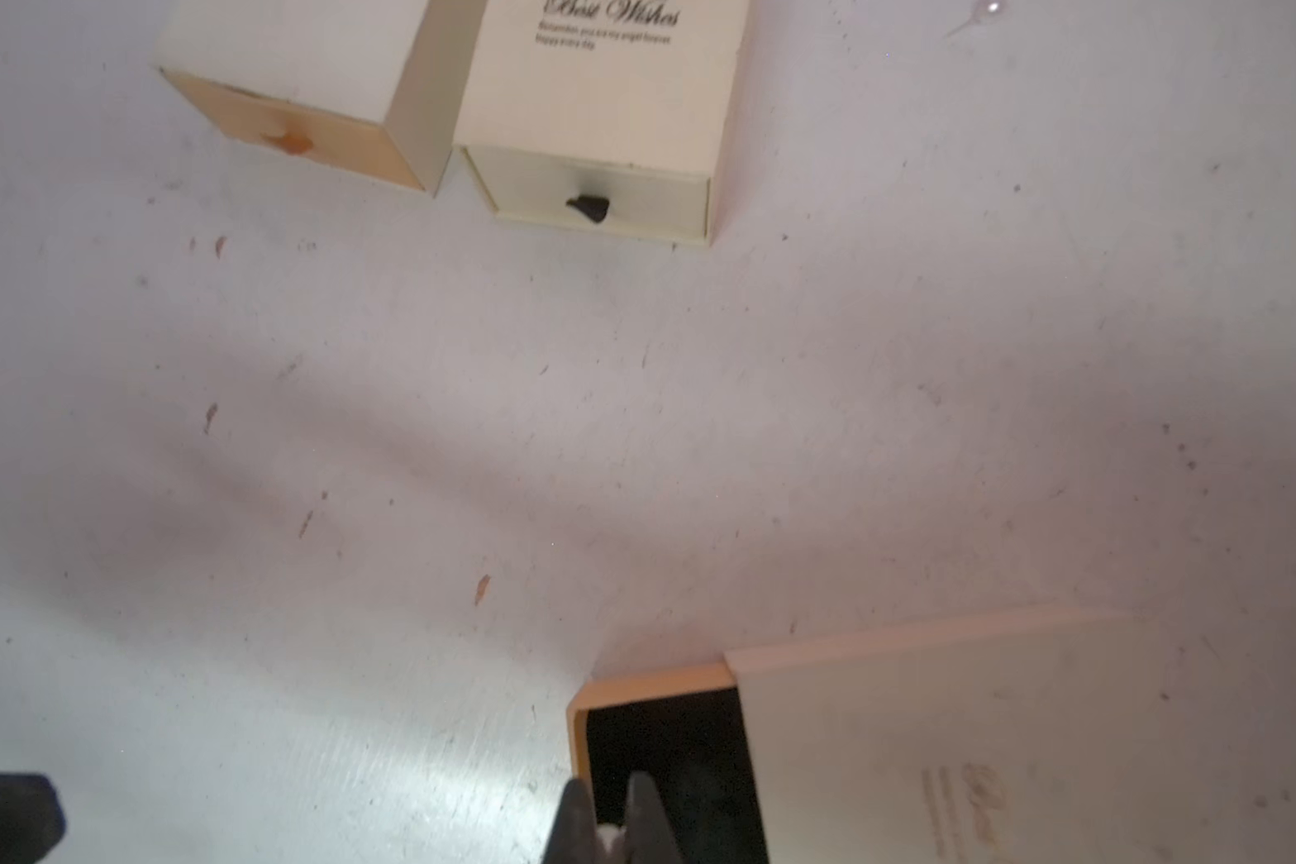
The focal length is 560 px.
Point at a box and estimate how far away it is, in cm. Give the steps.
Position in the image: (593, 116)
Opposite edges: (467, 87), (726, 122)
Apparent span = sqrt((726 - 467)^2 + (122 - 87)^2) = 261 px
True span: about 7.7 cm
Distance from the camera = focal length * true span / apparent span = 560 * 7.7 / 261 = 16.5 cm
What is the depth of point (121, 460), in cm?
21.0
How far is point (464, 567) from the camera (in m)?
0.186
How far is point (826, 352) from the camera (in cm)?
17.7
